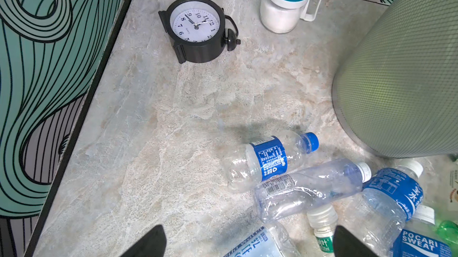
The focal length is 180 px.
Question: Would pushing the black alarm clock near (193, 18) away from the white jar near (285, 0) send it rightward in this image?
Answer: no

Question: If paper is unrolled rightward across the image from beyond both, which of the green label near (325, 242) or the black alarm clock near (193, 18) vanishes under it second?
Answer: the green label

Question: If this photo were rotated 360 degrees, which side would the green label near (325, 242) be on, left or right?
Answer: right

